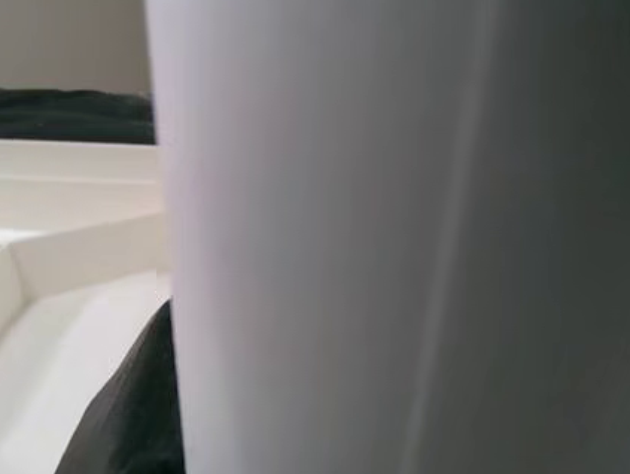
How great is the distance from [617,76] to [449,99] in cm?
1.2

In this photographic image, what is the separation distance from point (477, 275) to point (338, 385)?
0.017 meters

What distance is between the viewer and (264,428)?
62mm

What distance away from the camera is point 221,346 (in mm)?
62

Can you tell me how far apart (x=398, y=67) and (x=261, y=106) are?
0.013 metres

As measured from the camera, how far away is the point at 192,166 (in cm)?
6.0

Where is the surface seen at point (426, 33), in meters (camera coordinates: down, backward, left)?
(-0.016, -0.046, -0.009)

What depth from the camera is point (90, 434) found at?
73mm

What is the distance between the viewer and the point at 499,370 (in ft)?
0.184

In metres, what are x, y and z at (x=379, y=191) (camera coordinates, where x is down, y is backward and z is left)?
(-0.004, -0.051, -0.005)

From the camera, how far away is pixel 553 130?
4.7 centimetres

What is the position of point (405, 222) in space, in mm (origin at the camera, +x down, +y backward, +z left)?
(-1, -51, -8)

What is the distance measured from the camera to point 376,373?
5.7 centimetres

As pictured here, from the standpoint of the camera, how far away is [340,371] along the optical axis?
0.190 feet

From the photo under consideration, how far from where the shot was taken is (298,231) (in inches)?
2.15

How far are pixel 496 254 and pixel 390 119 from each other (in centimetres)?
1.5

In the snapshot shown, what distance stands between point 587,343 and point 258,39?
40 mm
